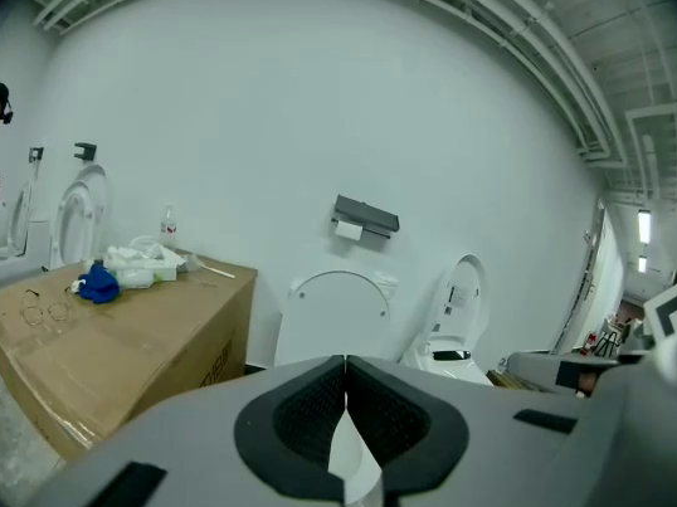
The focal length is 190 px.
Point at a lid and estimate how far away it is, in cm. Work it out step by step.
Location: (337, 313)
Edge pixels: (282, 320), (388, 310)
Span in the image = sqrt((388 - 282)**2 + (320 - 310)**2) = 106 px
Physical span ~ 35.3 cm
Depth = focal length * physical span / span in the image = 190 * 35.3 / 106 = 63.3 cm
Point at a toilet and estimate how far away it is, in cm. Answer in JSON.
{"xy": [442, 350], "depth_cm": 83.4}
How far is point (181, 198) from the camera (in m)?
0.697
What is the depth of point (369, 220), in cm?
76.0
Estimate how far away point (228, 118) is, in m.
0.647
